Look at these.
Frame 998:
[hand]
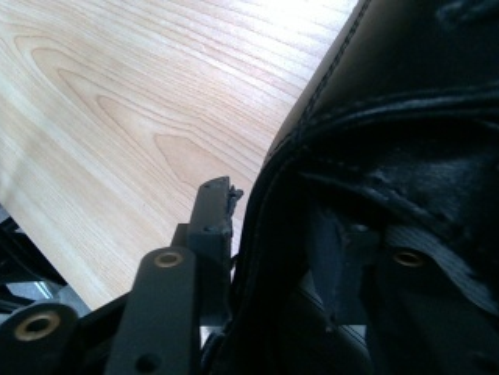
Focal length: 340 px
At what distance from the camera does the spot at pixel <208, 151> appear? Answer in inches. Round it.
7 in.

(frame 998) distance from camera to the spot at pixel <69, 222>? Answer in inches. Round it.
9 in.

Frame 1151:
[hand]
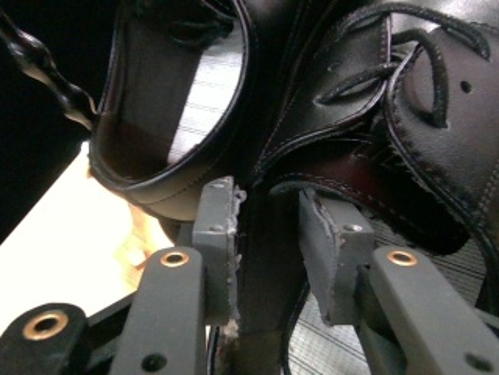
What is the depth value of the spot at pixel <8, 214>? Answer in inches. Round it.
19 in.

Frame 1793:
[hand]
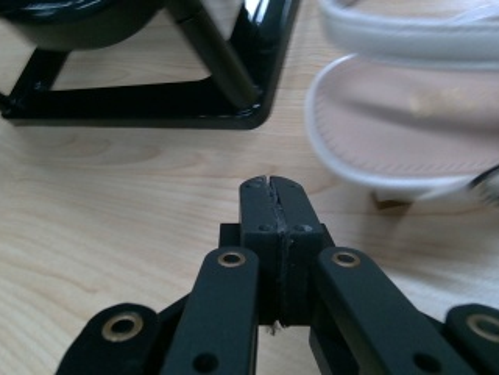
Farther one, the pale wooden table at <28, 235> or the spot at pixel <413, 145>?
The pale wooden table at <28, 235>.

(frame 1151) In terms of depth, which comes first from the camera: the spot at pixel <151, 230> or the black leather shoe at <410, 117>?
The black leather shoe at <410, 117>.

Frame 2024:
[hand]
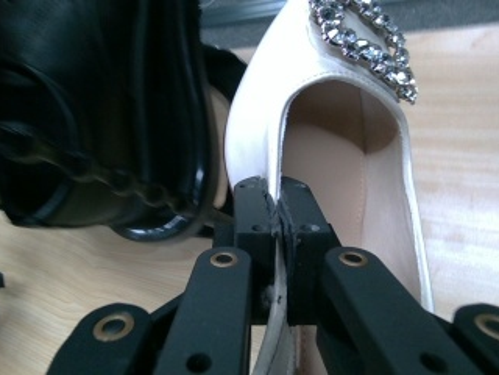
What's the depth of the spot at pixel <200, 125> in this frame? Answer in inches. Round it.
9 in.

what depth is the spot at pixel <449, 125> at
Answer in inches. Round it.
11 in.

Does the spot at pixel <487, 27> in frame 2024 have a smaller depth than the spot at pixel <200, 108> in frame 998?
No.

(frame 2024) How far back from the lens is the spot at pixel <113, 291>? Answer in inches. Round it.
15 in.

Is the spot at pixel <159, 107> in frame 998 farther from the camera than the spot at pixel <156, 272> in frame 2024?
No.

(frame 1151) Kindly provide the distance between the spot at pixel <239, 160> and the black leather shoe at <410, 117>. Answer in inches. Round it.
4 in.

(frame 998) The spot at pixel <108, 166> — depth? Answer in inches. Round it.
9 in.

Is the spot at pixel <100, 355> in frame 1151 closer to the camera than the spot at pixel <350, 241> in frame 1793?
Yes.

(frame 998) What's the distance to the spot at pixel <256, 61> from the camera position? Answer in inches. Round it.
7 in.

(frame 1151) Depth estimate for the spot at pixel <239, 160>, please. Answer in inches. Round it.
6 in.

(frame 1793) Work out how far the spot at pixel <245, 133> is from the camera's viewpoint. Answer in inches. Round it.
8 in.

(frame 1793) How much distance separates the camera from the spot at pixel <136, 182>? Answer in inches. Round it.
9 in.

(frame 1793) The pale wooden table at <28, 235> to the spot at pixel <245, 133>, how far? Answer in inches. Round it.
7 in.

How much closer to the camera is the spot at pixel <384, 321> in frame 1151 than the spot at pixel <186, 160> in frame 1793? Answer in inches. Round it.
6 in.

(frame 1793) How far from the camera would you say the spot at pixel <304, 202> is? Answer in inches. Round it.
4 in.

